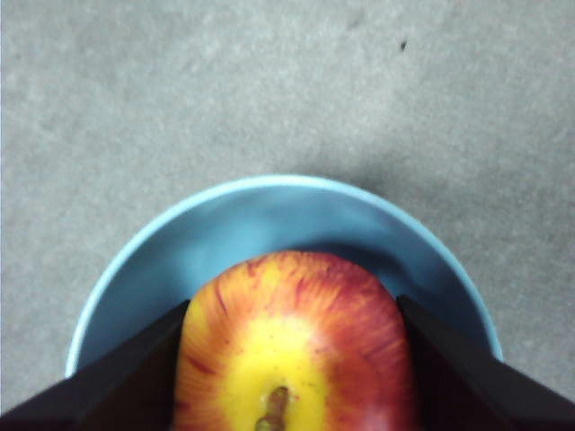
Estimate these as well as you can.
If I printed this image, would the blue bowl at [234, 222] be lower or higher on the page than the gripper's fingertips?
Higher.

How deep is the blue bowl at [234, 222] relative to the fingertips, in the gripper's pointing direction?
2.4 cm.

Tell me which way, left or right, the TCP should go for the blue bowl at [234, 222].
Left.

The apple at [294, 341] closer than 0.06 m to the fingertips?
Yes.

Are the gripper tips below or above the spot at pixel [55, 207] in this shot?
Below.

